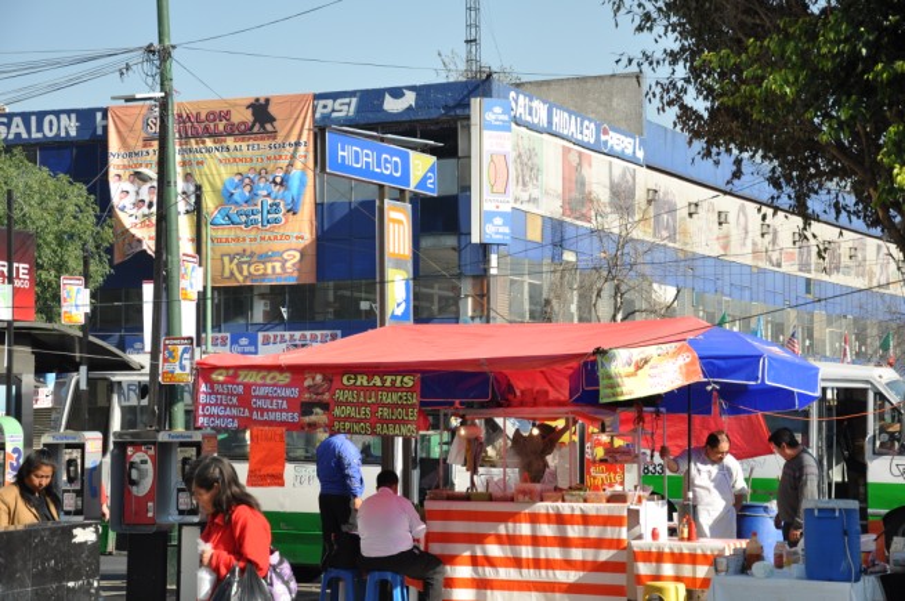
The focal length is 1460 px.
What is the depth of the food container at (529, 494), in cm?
1290.6
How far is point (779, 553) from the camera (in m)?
10.539
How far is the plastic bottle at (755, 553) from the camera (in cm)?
1058.6
